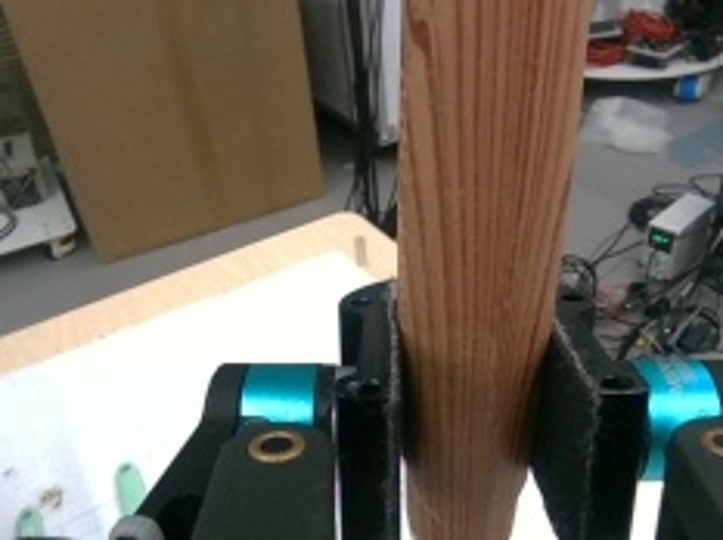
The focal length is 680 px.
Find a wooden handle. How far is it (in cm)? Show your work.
Pixel: (476, 252)
Endpoints: (403, 253), (558, 258)
Apparent span = √((558 - 403)² + (258 - 253)²) = 155 px
Physical span ≈ 1.9 cm
Depth = focal length · physical span / apparent span = 680 · 1.9 / 155 = 8.3 cm
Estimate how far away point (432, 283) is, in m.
0.083
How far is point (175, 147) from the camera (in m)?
1.916
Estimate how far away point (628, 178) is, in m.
2.213
